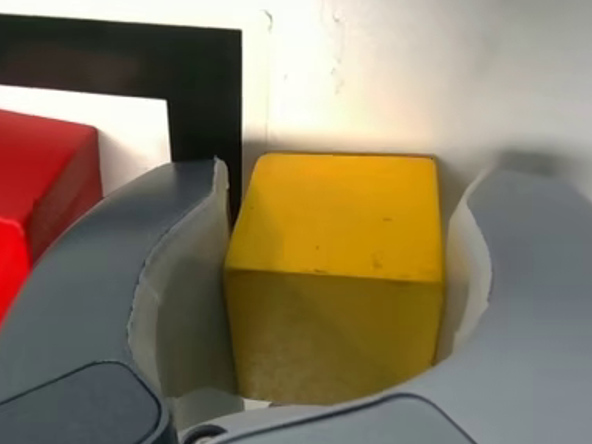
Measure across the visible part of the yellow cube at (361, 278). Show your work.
Physical span: about 3.9 cm
Edge pixels: (225, 278), (442, 278)
Span in the image = 442 - 225 = 217 px
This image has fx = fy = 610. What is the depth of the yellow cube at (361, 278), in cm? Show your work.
Depth = focal length * physical span / span in the image = 610 * 3.9 / 217 = 11.0 cm
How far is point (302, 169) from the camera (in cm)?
13.6
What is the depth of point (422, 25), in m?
0.121
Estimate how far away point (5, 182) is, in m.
0.132
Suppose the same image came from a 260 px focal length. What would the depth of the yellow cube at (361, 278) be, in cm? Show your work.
Depth = focal length * physical span / span in the image = 260 * 3.9 / 217 = 4.7 cm
